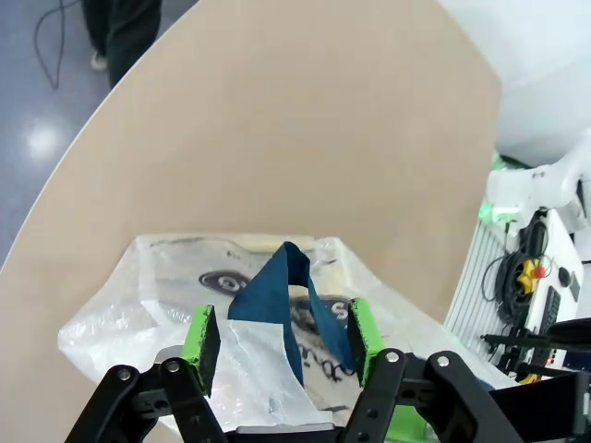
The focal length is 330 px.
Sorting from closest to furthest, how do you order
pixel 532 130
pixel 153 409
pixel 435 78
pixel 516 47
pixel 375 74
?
pixel 153 409 → pixel 375 74 → pixel 435 78 → pixel 516 47 → pixel 532 130

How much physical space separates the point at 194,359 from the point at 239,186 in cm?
27.4

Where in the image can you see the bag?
(166, 278)

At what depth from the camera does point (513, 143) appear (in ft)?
4.67

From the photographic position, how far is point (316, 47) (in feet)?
1.36

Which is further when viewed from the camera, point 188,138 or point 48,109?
point 48,109

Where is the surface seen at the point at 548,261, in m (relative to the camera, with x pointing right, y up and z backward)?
(0.916, -0.090, -1.006)

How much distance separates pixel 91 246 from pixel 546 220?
4.562 feet

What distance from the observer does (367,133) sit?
1.476 ft

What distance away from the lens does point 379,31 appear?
1.551 ft

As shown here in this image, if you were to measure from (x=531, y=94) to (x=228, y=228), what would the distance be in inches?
55.37

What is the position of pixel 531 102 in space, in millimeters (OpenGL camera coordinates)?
(995, 584, -1124)

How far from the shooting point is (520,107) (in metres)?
1.19

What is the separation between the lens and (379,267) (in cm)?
45.4

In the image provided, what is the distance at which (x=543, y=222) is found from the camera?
3.381 ft

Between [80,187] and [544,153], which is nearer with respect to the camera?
[80,187]

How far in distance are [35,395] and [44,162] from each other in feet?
3.50

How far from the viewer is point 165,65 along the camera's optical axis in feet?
1.05
